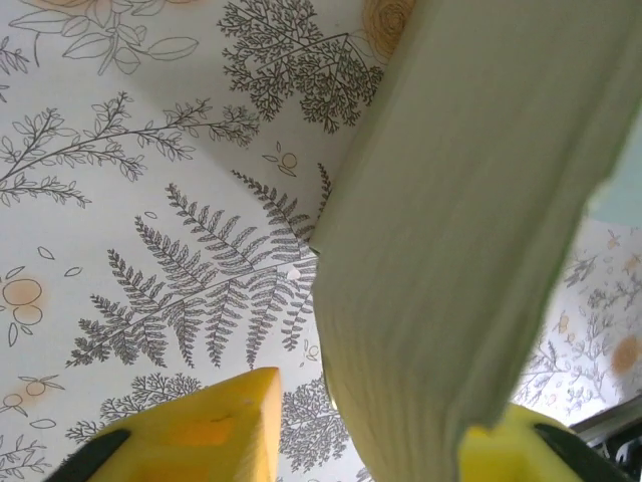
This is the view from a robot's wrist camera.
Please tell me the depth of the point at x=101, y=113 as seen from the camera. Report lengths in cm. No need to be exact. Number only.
16
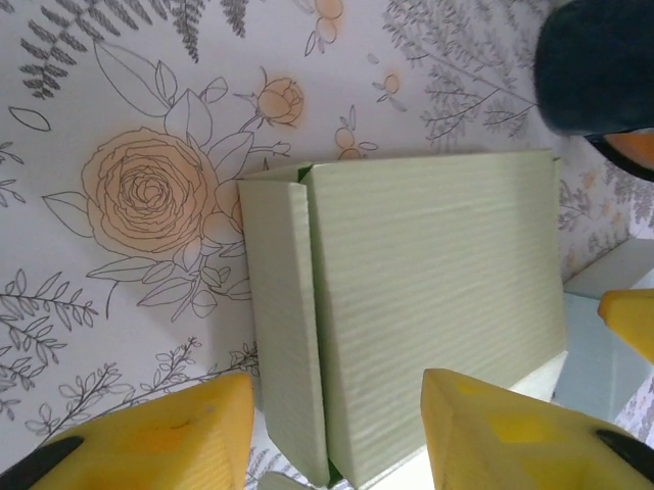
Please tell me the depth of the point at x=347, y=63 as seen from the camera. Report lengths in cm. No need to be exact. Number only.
16
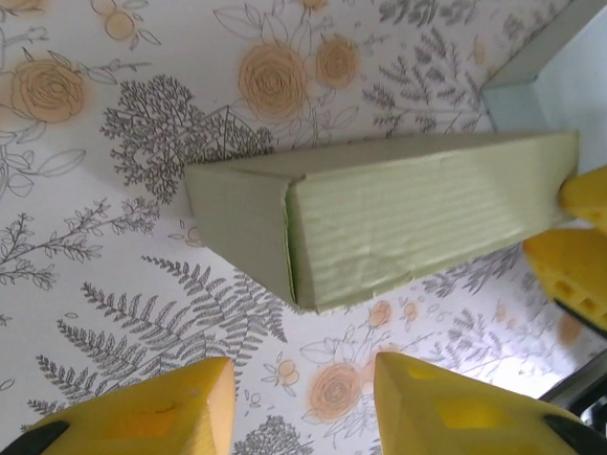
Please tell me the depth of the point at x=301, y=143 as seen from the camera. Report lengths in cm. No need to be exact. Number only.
23
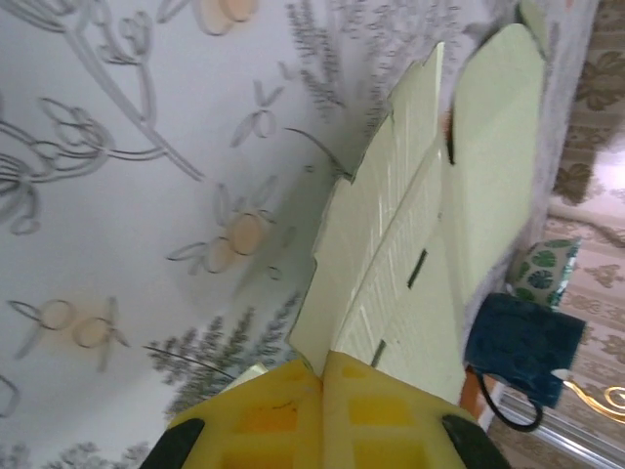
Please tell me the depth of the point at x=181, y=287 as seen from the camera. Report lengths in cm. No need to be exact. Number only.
9
